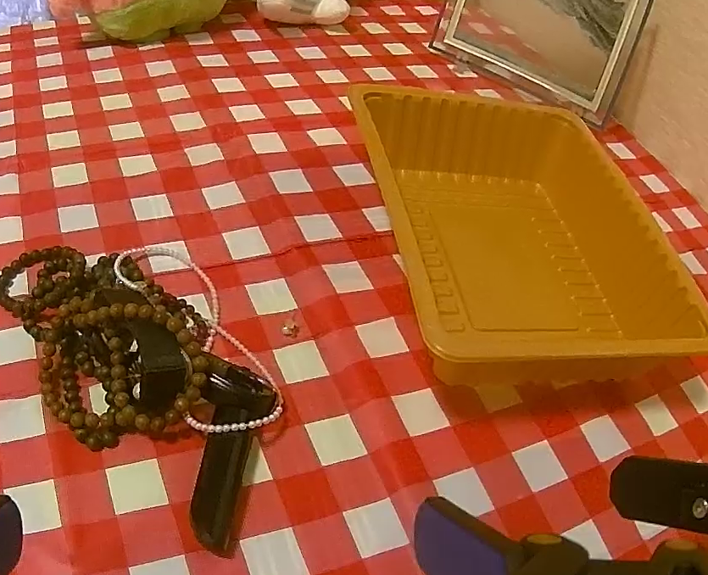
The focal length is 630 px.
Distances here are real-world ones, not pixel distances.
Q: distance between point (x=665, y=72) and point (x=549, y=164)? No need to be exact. approx. 237 millimeters
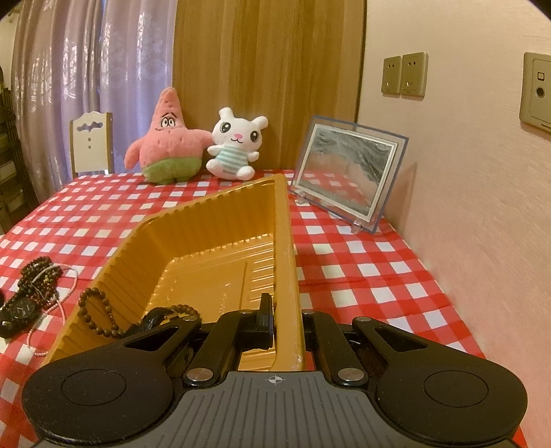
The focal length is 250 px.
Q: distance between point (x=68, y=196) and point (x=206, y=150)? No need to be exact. approx. 402 millimeters
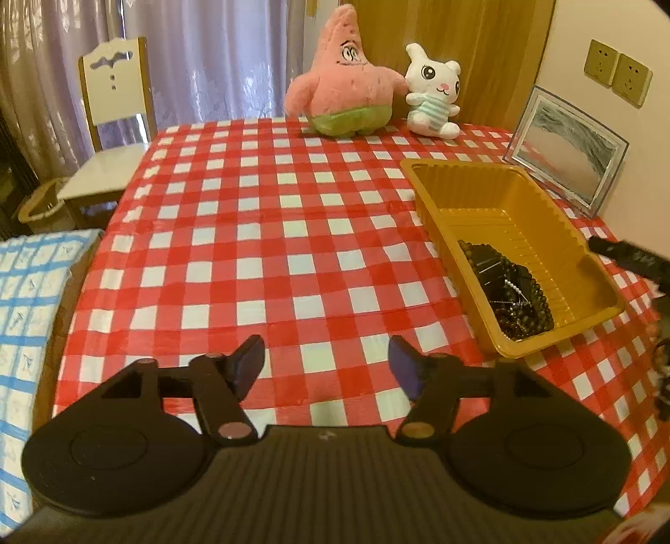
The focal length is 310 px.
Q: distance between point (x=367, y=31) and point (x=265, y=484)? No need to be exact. approx. 633 millimeters
